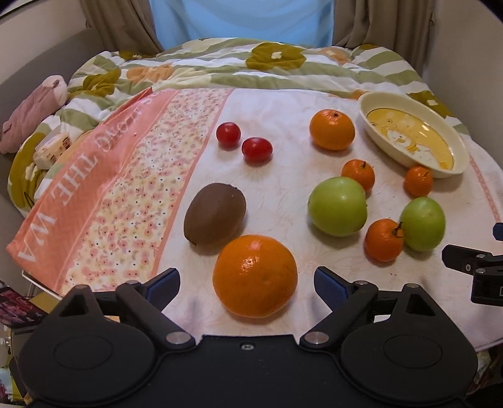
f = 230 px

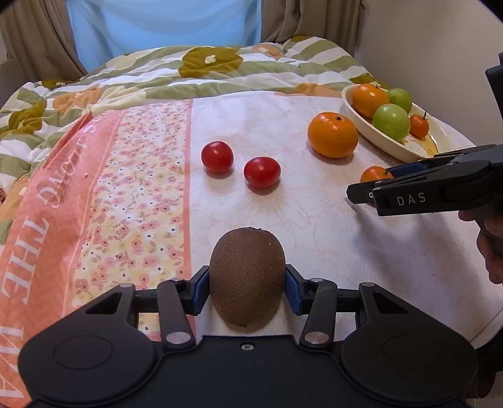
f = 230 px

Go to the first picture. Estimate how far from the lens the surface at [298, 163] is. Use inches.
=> About 10.4 inches.
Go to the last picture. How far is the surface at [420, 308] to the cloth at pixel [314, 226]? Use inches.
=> About 4.9 inches.
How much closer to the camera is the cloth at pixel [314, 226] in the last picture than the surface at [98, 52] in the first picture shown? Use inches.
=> 32.1 inches.
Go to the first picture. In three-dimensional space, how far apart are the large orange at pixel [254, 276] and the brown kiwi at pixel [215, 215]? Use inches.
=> About 2.8 inches.
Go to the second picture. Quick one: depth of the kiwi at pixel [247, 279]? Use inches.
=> About 4.9 inches.
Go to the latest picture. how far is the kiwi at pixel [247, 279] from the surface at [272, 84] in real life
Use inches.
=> About 30.0 inches.
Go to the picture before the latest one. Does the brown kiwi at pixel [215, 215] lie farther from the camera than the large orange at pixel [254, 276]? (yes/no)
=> Yes.
